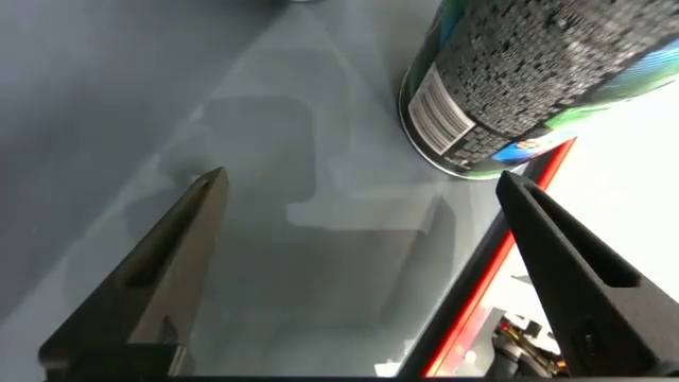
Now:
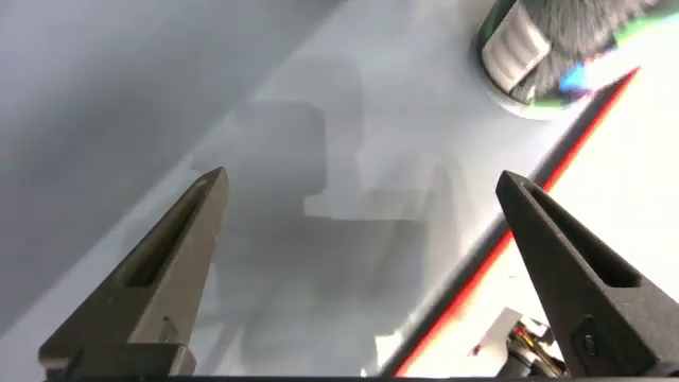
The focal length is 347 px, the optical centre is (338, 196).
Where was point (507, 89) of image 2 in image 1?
[439, 152]
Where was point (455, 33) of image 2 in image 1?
[379, 81]
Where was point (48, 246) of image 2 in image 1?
out of view
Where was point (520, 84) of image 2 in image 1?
[450, 151]
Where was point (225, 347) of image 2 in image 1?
out of view
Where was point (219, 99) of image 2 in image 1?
[108, 189]
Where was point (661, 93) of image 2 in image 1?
[608, 131]
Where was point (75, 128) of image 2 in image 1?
out of view
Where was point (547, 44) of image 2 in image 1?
[470, 119]
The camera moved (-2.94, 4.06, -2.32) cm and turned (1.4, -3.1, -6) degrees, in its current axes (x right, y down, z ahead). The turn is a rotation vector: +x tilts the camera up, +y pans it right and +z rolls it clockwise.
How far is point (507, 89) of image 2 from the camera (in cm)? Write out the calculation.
Same point in image 1: (439, 152)
Lens distortion: small
Corrected for the turn = (439, 152) rotated by (-1.4, 3.1, 6) degrees = (463, 172)
Shift in y = 172 − 89 = 83 px
Pixels from centre = 172 − 196 = -24 px
Depth = (focal length × move down − pixels from centre × move ahead) ÷ shift = (347 × 4.06 − (-24) × (-2.32)) ÷ 83 = (1408.82 − 55.68) ÷ 83 = 1353.14 ÷ 83 = 16.3 cm
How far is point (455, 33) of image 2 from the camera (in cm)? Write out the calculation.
Same point in image 1: (379, 81)
Lens distortion: small
Corrected for the turn = (379, 81) rotated by (-1.4, 3.1, 6) degrees = (409, 95)
Shift in y = 95 − 33 = 62 px
Pixels from centre = 95 − 196 = -101 px
Depth = (focal length × move down − pixels from centre × move ahead) ÷ shift = (347 × 4.06 − (-101) × (-2.32)) ÷ 62 = (1408.82 − 234.32) ÷ 62 = 1174.5 ÷ 62 = 18.9 cm
